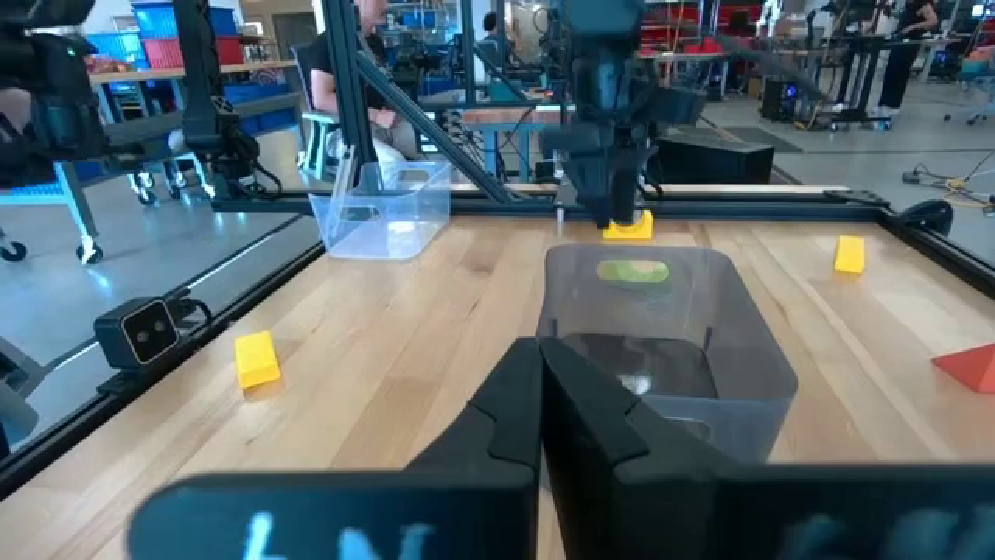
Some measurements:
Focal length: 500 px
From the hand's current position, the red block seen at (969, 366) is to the right.
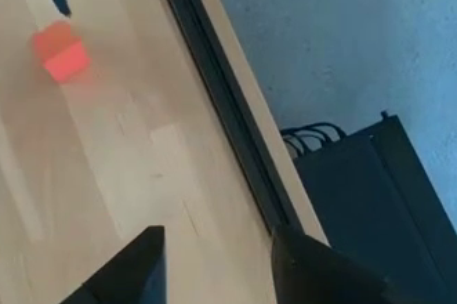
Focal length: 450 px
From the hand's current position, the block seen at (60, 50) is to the left.
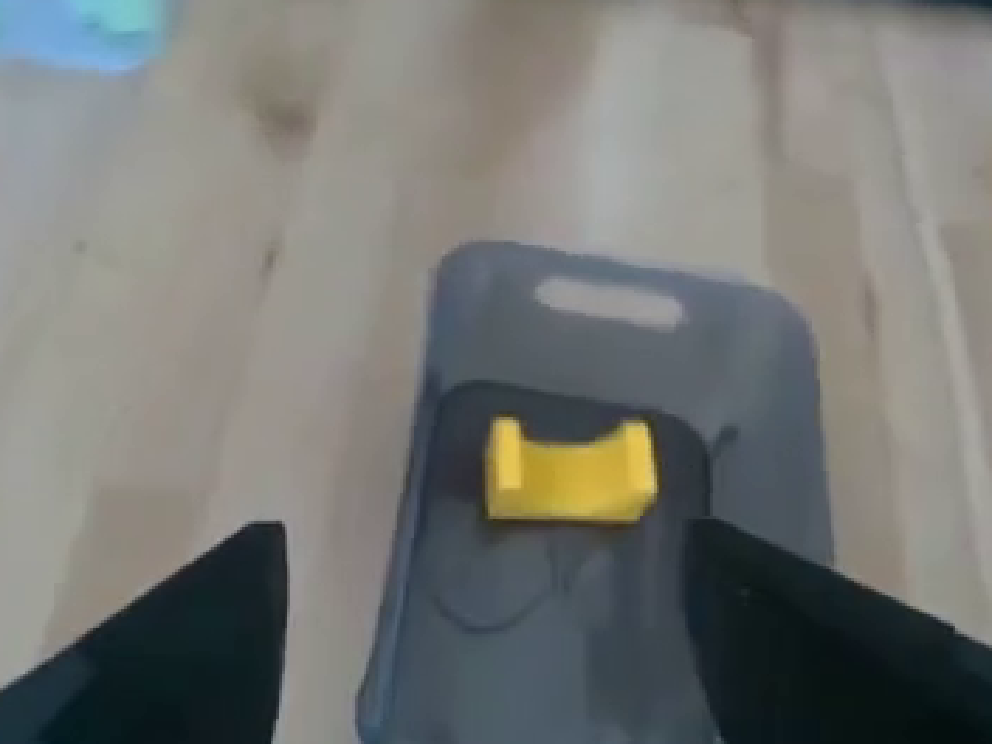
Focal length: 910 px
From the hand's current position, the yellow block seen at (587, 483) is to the right.
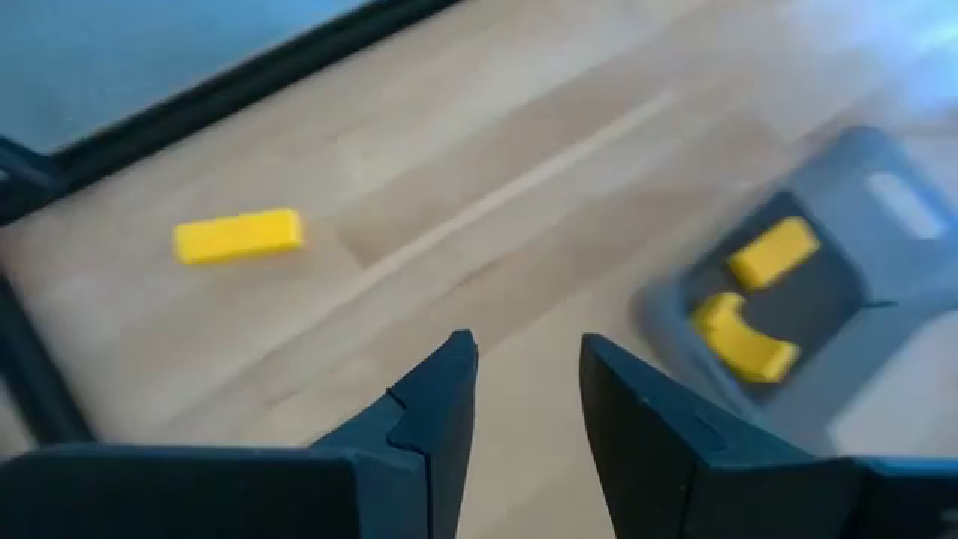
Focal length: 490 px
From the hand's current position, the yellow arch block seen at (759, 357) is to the right.
